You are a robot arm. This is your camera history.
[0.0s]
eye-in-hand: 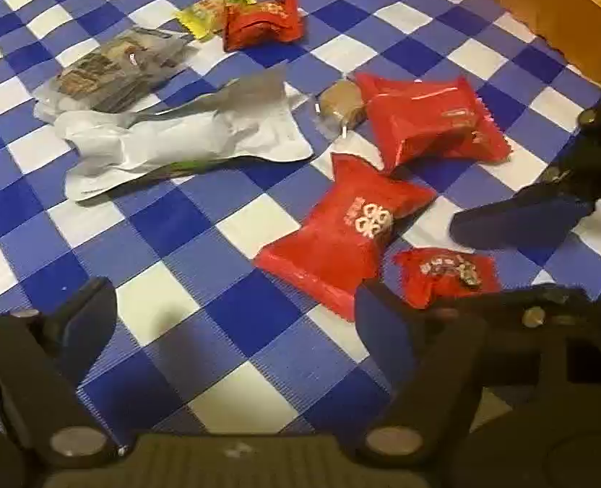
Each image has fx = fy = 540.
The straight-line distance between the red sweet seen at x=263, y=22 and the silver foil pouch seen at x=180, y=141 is 3.8 inches.
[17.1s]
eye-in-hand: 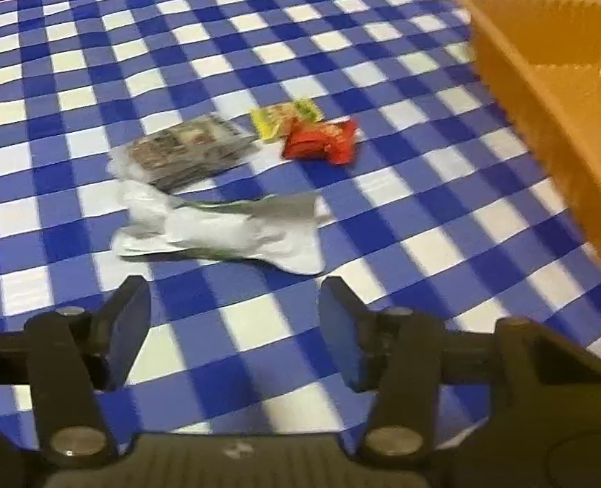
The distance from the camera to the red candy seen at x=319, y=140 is 13.2 inches.
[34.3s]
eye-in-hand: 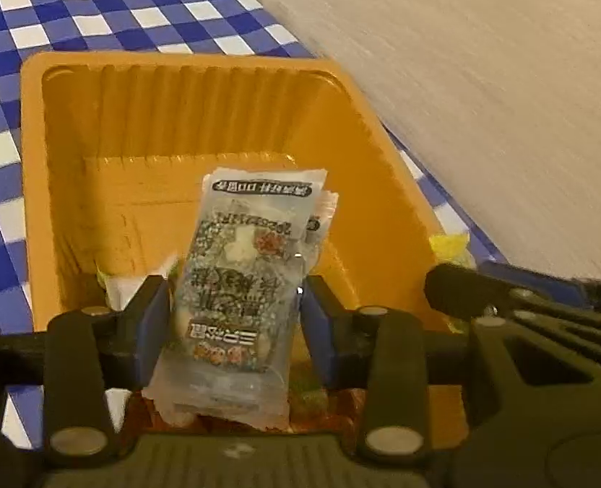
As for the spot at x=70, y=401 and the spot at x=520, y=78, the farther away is the spot at x=520, y=78.
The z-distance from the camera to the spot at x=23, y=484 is 2.0 inches.
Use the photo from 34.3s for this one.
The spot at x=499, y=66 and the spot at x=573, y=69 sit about 2.3 inches from each other.
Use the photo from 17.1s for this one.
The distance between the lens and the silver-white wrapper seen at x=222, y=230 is 11.1 inches.
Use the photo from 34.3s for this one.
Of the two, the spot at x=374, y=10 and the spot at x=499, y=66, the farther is the spot at x=374, y=10.
